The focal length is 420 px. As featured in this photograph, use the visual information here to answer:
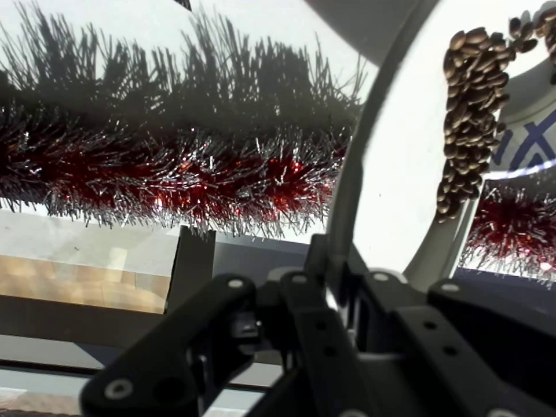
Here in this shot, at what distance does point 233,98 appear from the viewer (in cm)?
32.1

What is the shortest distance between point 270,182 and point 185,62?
4.16 inches

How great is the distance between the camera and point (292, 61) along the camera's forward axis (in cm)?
30.4

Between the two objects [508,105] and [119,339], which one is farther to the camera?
[119,339]

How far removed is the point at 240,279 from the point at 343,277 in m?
0.037

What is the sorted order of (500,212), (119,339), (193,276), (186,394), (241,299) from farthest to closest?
(193,276) → (119,339) → (500,212) → (241,299) → (186,394)

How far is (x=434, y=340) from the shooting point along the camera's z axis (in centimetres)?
9.4

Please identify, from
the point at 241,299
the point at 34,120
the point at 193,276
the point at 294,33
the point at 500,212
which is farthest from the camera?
the point at 193,276

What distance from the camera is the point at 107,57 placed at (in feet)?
0.967

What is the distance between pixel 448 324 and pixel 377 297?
0.89 inches

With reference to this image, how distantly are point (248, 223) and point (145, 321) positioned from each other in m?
0.202

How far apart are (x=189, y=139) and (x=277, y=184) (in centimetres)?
7.7

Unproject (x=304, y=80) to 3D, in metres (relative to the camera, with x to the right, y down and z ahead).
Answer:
(0.019, -0.094, 0.314)

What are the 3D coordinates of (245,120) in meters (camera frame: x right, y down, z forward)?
(-0.026, -0.069, 0.333)

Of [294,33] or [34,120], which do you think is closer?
[294,33]

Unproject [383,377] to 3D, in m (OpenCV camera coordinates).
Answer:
(0.022, 0.036, 0.091)

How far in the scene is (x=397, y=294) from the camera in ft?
0.399

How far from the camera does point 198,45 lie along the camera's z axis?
0.293 meters

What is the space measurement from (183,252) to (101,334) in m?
0.175

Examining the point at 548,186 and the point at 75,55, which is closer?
the point at 75,55

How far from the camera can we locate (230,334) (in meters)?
0.102

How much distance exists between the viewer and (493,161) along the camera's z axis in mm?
337

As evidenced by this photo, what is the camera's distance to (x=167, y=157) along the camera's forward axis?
322 mm
